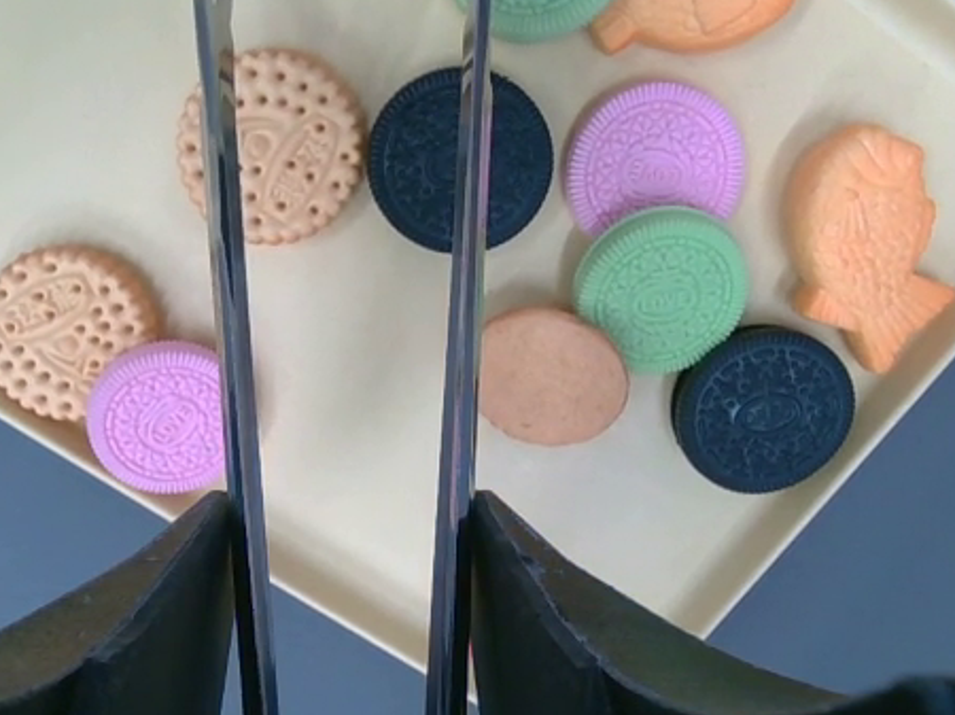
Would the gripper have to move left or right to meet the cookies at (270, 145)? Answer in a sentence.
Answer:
To center on the cookies at (270, 145), the arm must translate left.
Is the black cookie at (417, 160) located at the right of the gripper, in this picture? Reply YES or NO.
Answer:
YES
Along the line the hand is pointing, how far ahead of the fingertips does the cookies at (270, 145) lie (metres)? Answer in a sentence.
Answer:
Only counting the approach direction, the cookies at (270, 145) is forward of the fingertip plane by 0.101 metres.
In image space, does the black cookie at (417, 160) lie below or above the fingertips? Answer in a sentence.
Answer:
In the 2D image, the black cookie at (417, 160) is above the fingertips.
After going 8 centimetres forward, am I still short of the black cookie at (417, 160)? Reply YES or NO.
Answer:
YES
